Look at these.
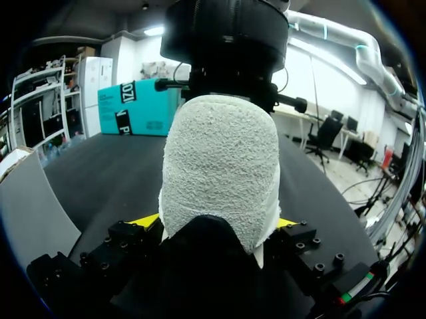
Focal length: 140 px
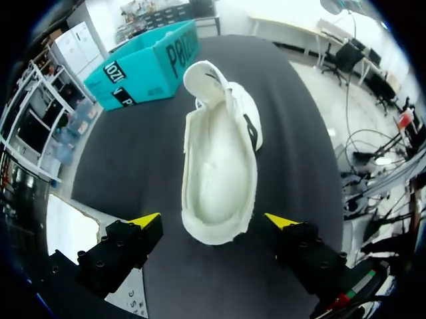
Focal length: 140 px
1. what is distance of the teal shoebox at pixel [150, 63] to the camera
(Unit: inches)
9.0 in.
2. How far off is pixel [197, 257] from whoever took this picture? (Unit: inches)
7.2 in.
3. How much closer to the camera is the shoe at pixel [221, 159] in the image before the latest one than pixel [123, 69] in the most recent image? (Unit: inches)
6.6 in.
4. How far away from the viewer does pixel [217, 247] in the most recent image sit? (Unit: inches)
7.4 in.
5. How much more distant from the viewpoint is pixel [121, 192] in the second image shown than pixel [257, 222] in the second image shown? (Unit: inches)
1.8 in.
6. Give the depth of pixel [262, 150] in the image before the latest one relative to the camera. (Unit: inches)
2.5 in.
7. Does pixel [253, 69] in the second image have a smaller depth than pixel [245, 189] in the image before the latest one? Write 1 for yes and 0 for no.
0
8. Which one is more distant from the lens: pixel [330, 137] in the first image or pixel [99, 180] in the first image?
Pixel [330, 137] in the first image.
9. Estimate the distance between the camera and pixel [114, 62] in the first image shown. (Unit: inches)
78.1 in.
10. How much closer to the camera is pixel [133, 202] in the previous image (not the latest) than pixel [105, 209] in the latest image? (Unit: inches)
3.3 in.
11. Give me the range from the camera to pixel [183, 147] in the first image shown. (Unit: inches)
2.5 in.
